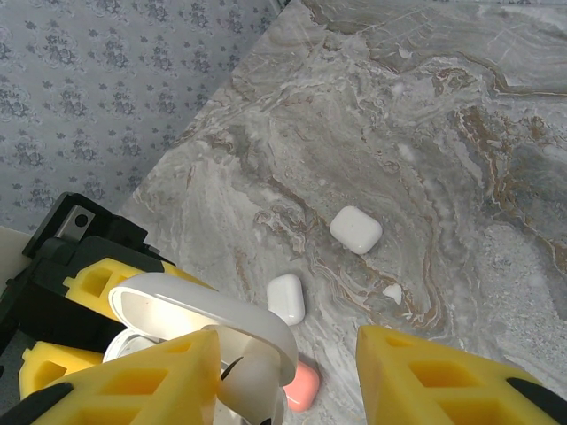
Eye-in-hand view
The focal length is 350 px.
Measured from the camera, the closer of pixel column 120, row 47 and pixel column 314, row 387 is pixel column 314, row 387.
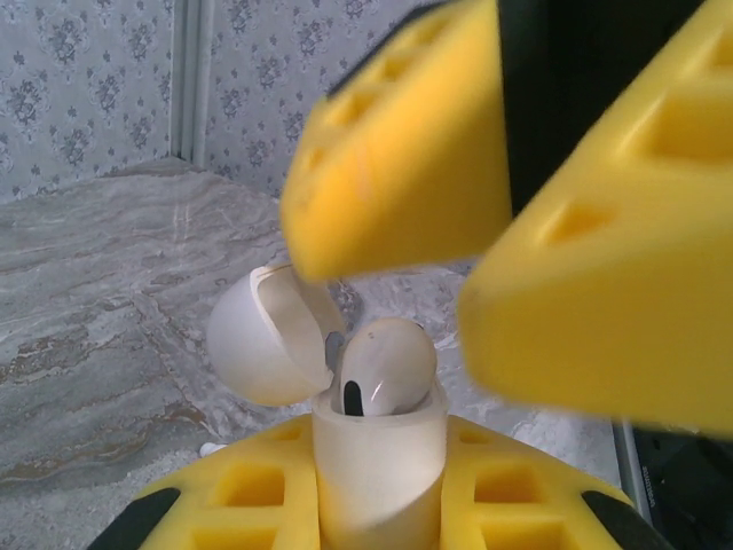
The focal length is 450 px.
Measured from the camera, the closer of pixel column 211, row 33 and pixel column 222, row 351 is pixel column 222, row 351.
